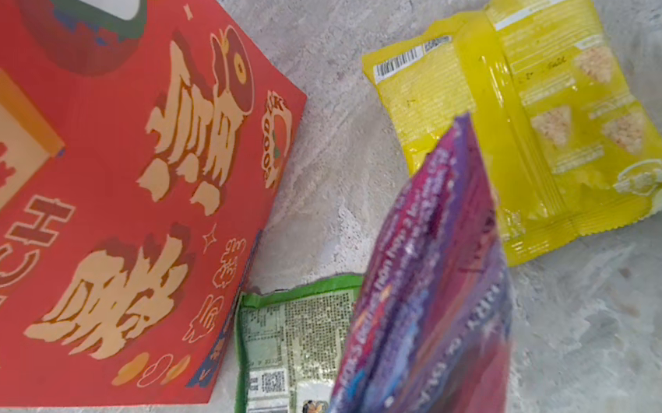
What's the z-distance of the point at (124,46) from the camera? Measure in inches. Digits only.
6.7

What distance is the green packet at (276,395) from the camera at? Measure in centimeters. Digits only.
31.6

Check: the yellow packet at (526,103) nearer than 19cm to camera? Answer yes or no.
no

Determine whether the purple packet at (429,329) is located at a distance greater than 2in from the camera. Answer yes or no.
yes

